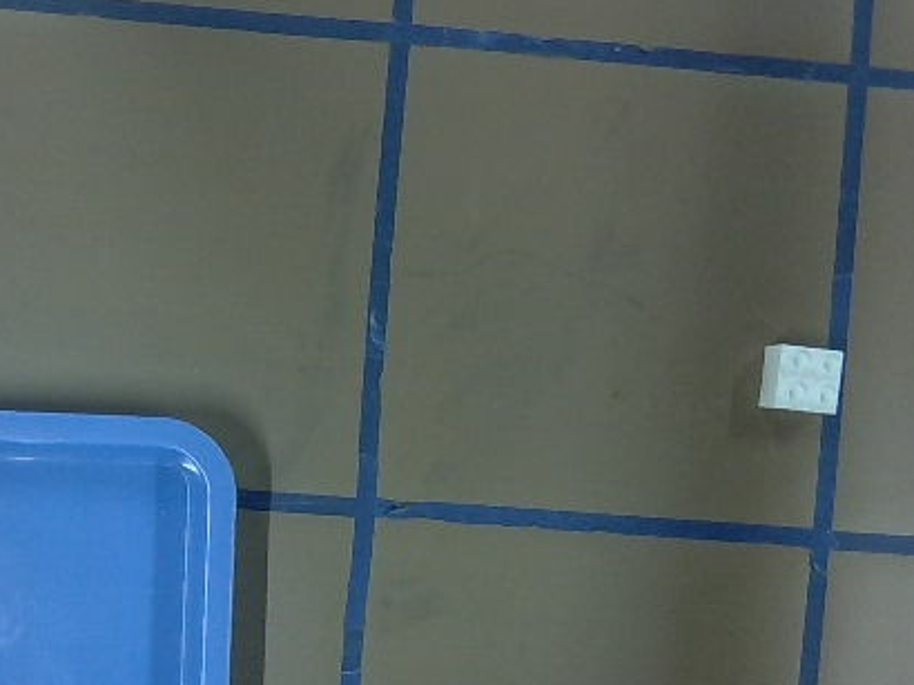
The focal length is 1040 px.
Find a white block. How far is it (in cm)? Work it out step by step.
Location: (799, 375)
Endpoints: (764, 374), (839, 383)
Size in pixels = sqrt((839 - 764)^2 + (383 - 374)^2) = 76 px
True size ≈ 3.7 cm
Distance = focal length * true size / size in pixels = 1040 * 3.7 / 76 = 50.6 cm
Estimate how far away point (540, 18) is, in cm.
52.1
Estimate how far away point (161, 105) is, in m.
0.51
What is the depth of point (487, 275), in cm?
52.4
